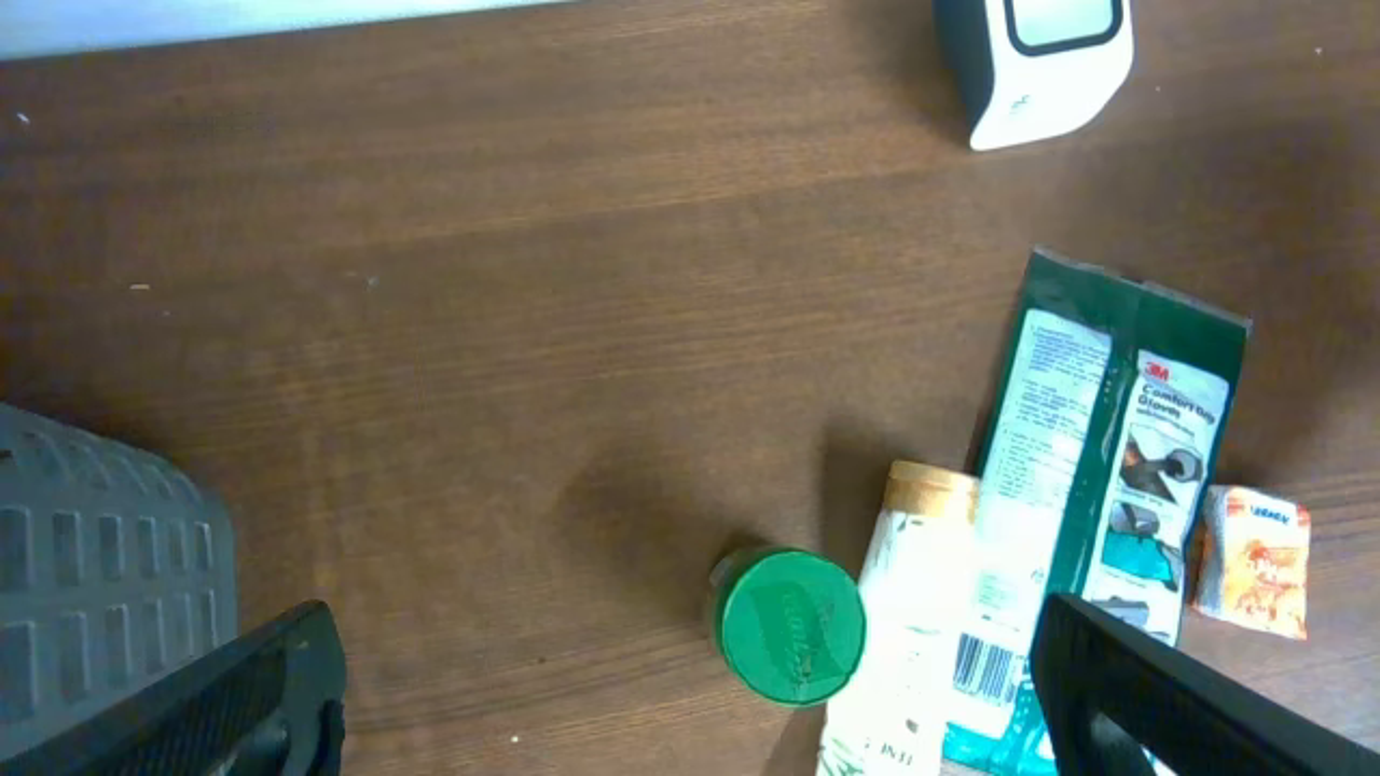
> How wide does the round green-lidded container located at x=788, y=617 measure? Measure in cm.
About 7 centimetres.
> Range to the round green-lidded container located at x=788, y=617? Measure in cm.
About 31 centimetres.
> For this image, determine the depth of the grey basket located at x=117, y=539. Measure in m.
About 0.26 metres.
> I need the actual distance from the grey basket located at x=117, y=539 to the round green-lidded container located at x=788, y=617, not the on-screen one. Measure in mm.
About 265 millimetres.
